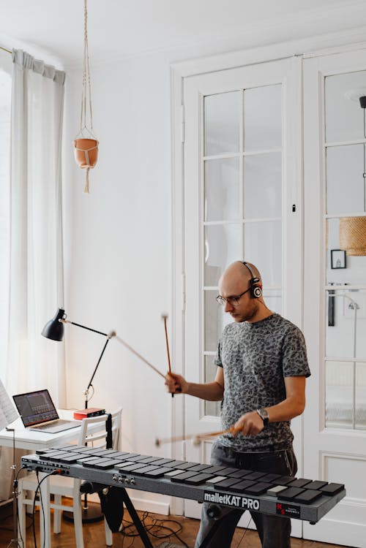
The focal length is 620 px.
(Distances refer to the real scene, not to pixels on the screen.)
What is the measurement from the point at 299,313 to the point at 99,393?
4.91ft

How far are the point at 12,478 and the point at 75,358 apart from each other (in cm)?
88

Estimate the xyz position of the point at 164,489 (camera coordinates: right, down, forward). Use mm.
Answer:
(-70, 809, 2334)

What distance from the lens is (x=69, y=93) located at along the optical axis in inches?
172

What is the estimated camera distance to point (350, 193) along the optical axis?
3521 millimetres

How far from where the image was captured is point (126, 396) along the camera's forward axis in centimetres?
412

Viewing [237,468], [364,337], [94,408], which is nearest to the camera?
[237,468]

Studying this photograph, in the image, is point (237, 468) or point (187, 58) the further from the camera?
point (187, 58)

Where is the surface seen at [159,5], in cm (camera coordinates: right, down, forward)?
(-13, -150, 349)

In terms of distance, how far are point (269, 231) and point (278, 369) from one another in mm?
1529

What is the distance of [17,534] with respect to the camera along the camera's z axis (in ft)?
10.8

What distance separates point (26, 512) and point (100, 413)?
892mm

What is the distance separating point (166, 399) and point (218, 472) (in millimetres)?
1665

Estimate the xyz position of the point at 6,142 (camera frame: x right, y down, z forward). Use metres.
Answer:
(-1.13, -0.85, 4.02)

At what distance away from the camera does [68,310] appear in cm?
433

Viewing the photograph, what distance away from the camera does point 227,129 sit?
3.86 metres

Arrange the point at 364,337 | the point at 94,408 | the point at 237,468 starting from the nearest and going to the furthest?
the point at 237,468 → the point at 364,337 → the point at 94,408

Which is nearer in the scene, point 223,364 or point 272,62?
point 223,364

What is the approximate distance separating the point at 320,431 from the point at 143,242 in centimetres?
161

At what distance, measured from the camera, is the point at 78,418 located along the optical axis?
3705 mm

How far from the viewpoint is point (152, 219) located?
405 centimetres

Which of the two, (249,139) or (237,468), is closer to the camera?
(237,468)

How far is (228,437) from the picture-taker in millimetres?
2393
